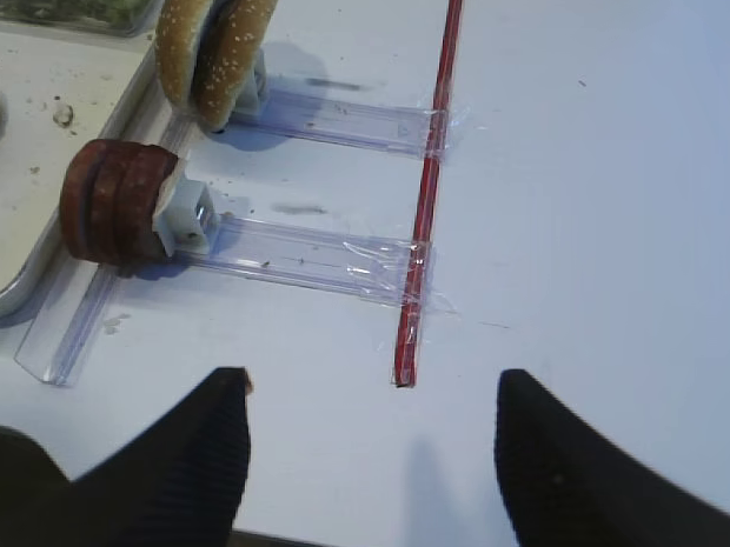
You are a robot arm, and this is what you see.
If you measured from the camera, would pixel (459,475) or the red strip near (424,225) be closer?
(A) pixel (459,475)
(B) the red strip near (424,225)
A
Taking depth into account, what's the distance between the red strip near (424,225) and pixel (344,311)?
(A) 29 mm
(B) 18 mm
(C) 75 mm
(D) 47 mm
C
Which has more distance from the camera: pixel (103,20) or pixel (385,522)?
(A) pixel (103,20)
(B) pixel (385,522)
A
